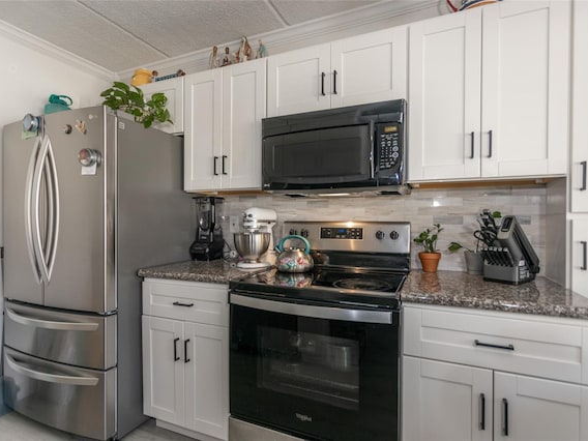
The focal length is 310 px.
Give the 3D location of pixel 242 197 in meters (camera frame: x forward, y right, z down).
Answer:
(2.35, -0.39, -0.18)

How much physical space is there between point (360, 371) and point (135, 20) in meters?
2.49

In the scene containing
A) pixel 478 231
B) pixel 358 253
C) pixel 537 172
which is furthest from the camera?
pixel 358 253

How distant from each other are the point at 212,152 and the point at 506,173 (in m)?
1.67

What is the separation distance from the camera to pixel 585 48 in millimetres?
1219

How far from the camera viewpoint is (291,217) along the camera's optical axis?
217cm

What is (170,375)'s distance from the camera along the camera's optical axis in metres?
1.74

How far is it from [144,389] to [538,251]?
231cm

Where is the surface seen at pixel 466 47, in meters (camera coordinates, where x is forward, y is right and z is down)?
(1.42, 0.81, -0.81)

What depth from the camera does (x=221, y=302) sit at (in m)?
1.61

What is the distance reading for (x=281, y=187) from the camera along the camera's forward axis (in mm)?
1747

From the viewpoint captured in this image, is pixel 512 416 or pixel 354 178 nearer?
pixel 512 416

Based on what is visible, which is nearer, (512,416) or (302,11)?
(512,416)

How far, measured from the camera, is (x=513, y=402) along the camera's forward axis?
1.09m

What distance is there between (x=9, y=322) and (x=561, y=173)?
3.10 m

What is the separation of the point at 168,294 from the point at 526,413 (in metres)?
1.70

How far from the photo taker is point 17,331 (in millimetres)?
1931

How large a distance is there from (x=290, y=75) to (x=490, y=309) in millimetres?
1552

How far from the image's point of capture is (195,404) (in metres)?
1.67

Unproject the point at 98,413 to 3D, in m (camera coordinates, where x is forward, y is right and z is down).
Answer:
(1.64, -1.01, 1.00)

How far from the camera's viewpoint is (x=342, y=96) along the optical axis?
1.67 m

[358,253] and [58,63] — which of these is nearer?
[358,253]

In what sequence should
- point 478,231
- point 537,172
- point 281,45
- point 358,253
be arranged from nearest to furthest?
point 537,172 < point 478,231 < point 358,253 < point 281,45
